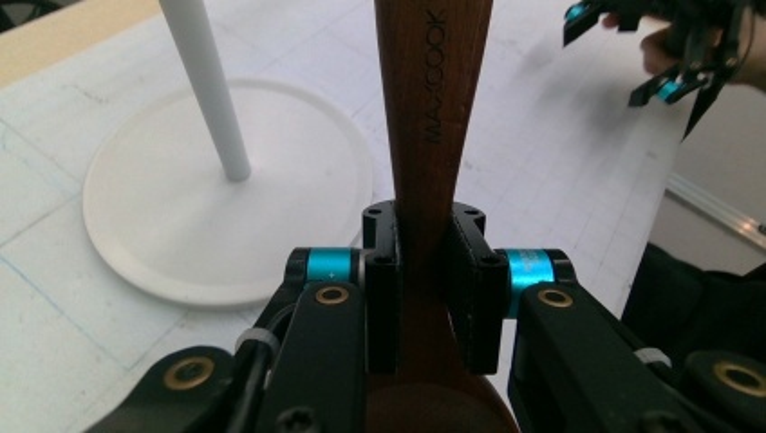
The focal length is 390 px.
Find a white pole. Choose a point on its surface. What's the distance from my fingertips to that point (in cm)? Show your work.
Where the fingertips would meet: at (416, 242), depth ≈ 11.4 cm
White pole: at (226, 132), depth ≈ 25.2 cm
Ahead = object depth - fingertip depth = 25.2 - 11.4 = 13.8 cm
Right of the fingertips ≈ -11.0 cm
Down from the fingertips ≈ -6.2 cm
Distance = √(ahead² + right² + down²) = √(13.8² + (-11.0)² + (-6.2)²) = 18.7 cm
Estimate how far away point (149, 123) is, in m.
0.307
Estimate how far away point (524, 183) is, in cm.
34.9
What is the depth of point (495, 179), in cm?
34.6
